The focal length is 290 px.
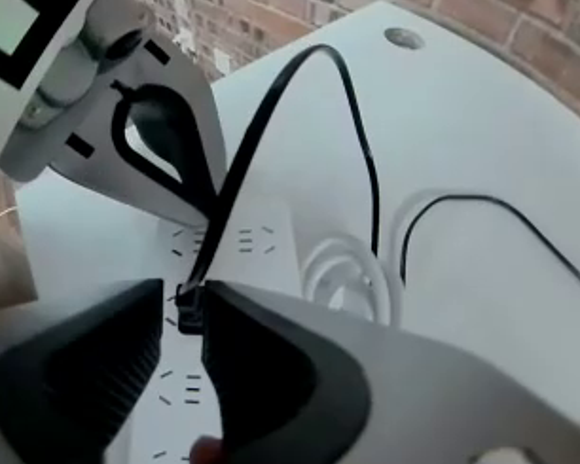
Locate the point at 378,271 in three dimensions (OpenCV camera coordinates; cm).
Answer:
(4.6, 2.1, 16.1)

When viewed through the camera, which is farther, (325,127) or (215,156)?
(325,127)

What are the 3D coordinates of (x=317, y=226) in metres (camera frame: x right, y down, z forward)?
(0.021, -0.004, 0.228)

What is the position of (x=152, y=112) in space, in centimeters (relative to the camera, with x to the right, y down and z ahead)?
(-7.8, -6.7, 14.2)

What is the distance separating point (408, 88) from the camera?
305mm

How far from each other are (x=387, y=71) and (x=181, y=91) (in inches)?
11.01

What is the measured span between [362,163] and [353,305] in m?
0.13

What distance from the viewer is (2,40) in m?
0.04

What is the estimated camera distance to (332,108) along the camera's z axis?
0.28m

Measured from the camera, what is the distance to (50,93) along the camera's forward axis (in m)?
0.07

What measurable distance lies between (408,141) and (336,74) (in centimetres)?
11.1

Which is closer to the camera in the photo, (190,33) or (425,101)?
(425,101)

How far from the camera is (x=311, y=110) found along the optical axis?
0.28m

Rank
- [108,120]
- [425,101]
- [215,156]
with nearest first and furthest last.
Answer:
[108,120], [215,156], [425,101]

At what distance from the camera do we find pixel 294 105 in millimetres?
276

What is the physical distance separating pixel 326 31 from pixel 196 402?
0.42 meters

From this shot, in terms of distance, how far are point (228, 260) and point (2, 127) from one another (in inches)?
5.55

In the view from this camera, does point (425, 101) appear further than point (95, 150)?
Yes

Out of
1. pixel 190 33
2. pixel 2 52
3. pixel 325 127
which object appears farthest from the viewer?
pixel 190 33

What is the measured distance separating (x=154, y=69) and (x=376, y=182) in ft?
0.65

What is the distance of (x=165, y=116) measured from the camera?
14.4 cm

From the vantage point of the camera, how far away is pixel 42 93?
0.227ft

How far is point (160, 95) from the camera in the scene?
12.6 cm
